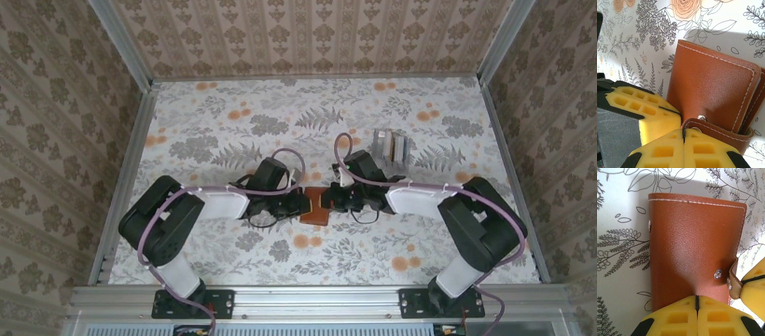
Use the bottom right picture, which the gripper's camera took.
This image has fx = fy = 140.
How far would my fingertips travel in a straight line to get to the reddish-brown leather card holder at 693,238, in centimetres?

4.5 centimetres

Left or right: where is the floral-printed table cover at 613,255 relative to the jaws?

Left

